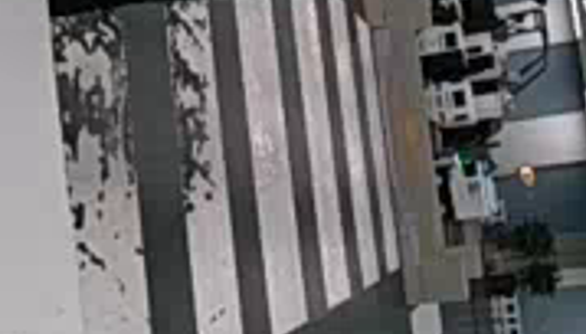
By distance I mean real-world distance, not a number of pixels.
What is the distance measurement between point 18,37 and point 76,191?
1.372 meters

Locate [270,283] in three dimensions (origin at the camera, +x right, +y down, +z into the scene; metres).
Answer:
(-0.110, 0.538, 3.310)

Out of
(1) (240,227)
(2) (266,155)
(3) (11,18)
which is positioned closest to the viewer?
(3) (11,18)

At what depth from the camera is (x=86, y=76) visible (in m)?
2.110

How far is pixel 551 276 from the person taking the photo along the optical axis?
12.561 metres

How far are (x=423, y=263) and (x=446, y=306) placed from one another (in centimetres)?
263.1

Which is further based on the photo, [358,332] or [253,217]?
[358,332]

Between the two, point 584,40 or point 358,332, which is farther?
point 584,40

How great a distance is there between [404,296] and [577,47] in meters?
7.284

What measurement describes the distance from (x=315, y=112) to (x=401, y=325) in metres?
2.479

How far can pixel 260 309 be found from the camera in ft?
10.335

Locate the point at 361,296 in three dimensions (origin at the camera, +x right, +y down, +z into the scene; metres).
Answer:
(0.470, 0.895, 4.960)

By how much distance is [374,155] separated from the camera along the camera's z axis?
6.045m

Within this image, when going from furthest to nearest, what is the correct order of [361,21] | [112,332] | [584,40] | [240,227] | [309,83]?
[584,40], [361,21], [309,83], [240,227], [112,332]

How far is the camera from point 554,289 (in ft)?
41.442

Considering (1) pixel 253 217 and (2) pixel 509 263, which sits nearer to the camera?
(1) pixel 253 217

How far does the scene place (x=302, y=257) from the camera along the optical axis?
381.4cm

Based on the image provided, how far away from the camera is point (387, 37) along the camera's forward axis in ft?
22.889

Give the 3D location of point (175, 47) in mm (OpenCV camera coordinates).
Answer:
(-453, -458, 2704)

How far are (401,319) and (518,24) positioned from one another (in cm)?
716.0

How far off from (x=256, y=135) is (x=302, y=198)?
66.9 cm

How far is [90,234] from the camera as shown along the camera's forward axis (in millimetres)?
2022

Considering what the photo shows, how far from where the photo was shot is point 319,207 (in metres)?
4.255
